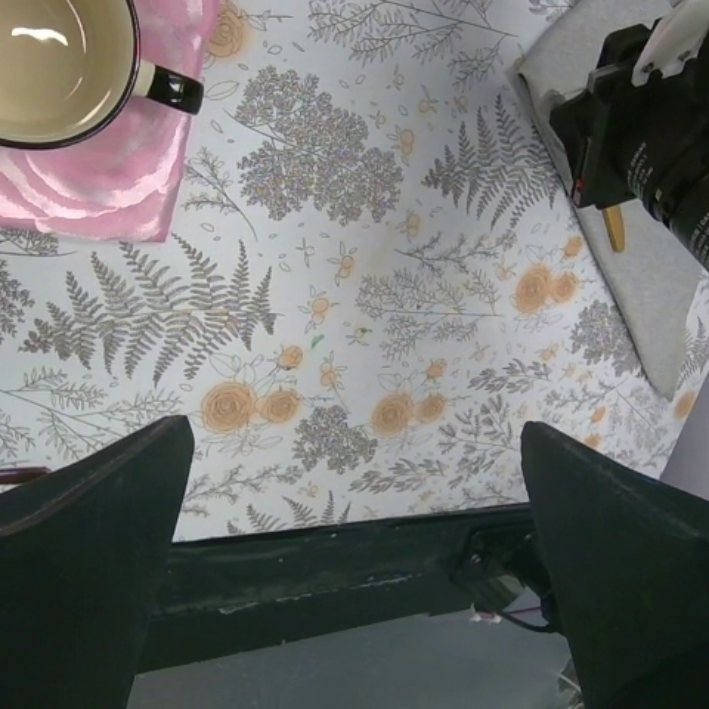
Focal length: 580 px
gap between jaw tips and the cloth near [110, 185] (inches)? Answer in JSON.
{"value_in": 9.3}
